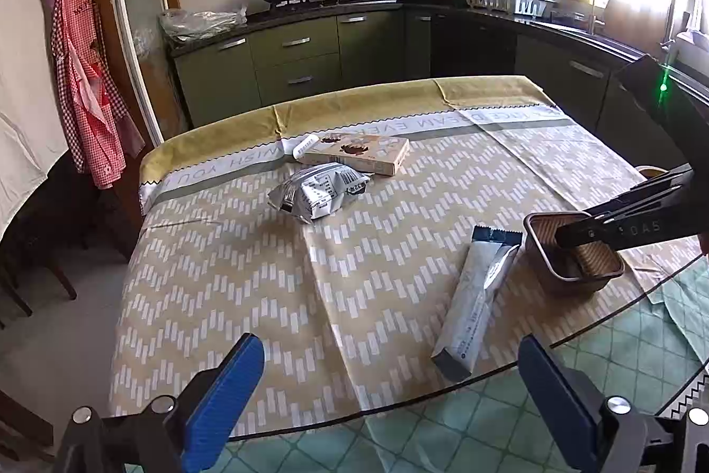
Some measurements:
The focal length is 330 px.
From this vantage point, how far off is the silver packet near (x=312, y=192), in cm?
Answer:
25.7 cm.
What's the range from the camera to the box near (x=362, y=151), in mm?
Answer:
322 mm.
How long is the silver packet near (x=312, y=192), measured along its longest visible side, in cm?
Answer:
6.9 cm.
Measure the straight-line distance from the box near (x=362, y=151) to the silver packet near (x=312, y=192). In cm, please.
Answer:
9.0 cm.
